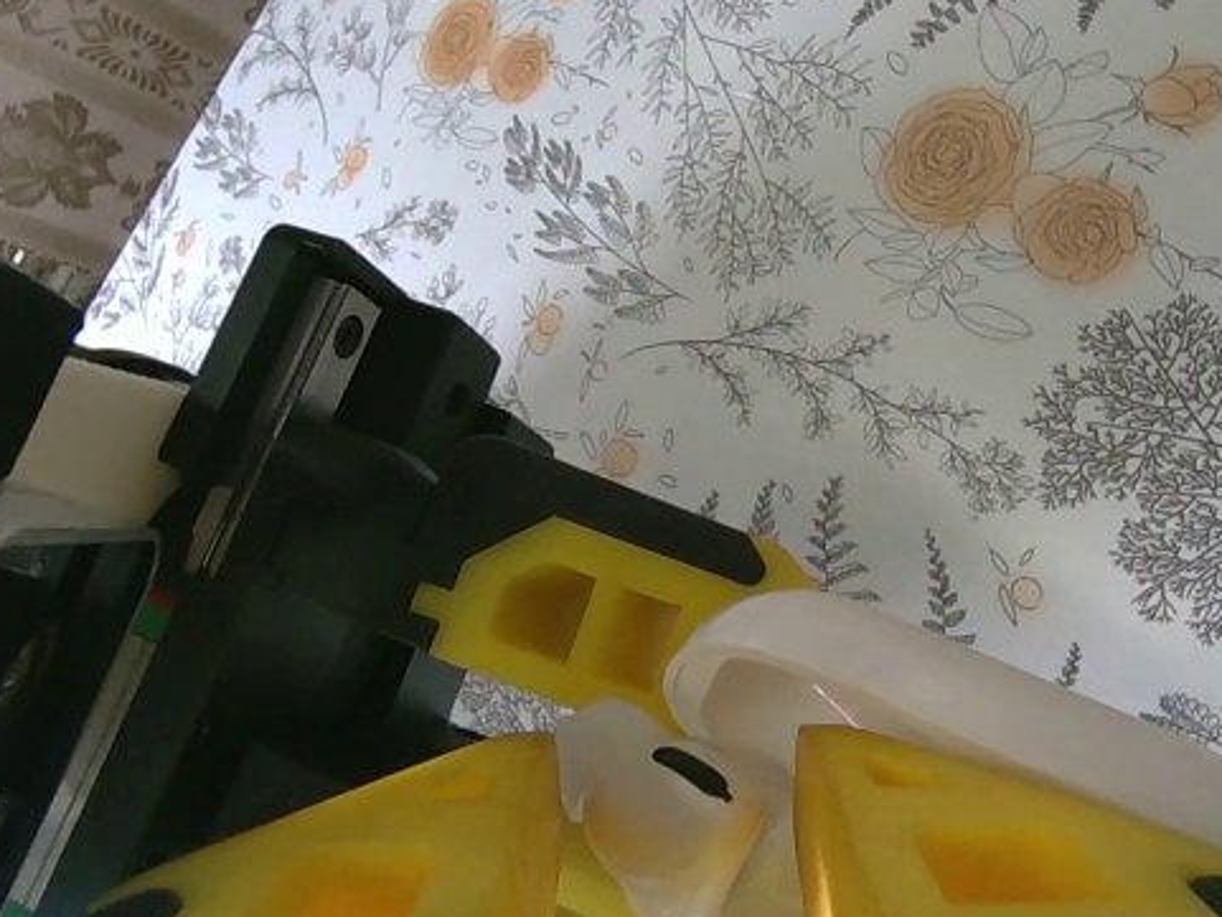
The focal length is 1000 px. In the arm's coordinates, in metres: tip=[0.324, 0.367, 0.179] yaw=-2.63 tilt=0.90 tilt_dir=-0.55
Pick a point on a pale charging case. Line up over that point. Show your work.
Pale charging case: pixel (1002, 725)
Spot straight below the gripper: (717, 771)
Gap right in the picture ~ 0.030 m
Gap up in the picture ~ 0.004 m
Picture right, in the arm's axes = (cos(yaw), sin(yaw)) = (cos(-2.63), sin(-2.63)) = (-0.872, -0.490)
Picture up, in the arm's axes = (-sin(yaw), cos(yaw)) = (0.490, -0.872)
Move = gap right * picture right + gap up * picture up = 0.030 * (-0.872, -0.490) + 0.004 * (0.490, -0.872) = (-0.024, -0.018) m
Goal = tip + move = (0.324, 0.367) + (-0.024, -0.018) = (0.300, 0.349) m
Distance to move = sqrt((-0.024)**2 + (-0.018)**2) = 0.030 m
Lined up already (within 0.02 m)? 0.030 >= 0.02, so no
